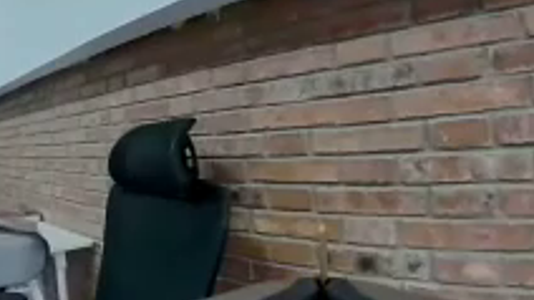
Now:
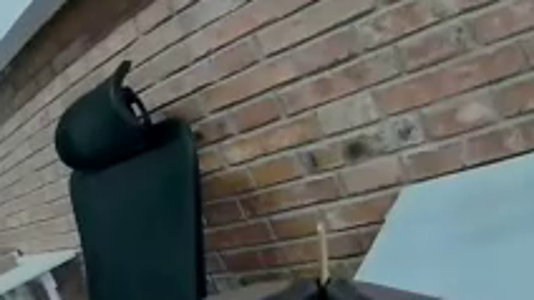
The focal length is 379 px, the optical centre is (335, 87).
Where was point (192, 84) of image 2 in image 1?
[243, 149]
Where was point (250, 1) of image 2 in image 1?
[315, 99]
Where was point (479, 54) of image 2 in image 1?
[501, 222]
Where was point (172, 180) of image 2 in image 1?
[201, 234]
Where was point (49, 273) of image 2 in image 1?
[63, 253]
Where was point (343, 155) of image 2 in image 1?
[355, 263]
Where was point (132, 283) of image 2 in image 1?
out of view
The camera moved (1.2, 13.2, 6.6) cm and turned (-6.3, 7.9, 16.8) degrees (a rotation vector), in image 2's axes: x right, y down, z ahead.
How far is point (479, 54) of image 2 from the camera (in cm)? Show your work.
In image 1: (501, 222)
Lens distortion: too large to triangulate
Depth: about 56.2 cm
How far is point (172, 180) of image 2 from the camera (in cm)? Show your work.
In image 1: (201, 234)
Lens distortion: too large to triangulate
Depth: about 60.0 cm
